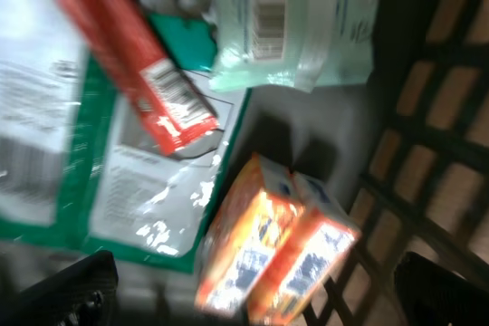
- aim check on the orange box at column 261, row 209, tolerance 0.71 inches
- Yes.
